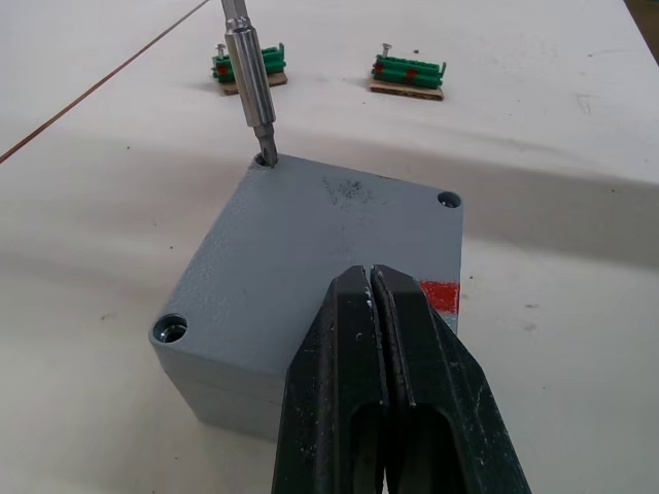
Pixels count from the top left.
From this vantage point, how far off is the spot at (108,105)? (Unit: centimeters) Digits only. 23.9
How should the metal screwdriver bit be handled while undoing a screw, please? Keep it upright and in line with the screw, pressing gently while turning so that it doesn't slip out.
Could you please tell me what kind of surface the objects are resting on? They are resting on a white, slightly marked flat surface, like a tabletop.
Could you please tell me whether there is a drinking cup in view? No, there is no drinking cup in view.
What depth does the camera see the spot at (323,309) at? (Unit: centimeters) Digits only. 8.2
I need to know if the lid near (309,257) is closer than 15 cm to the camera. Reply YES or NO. YES
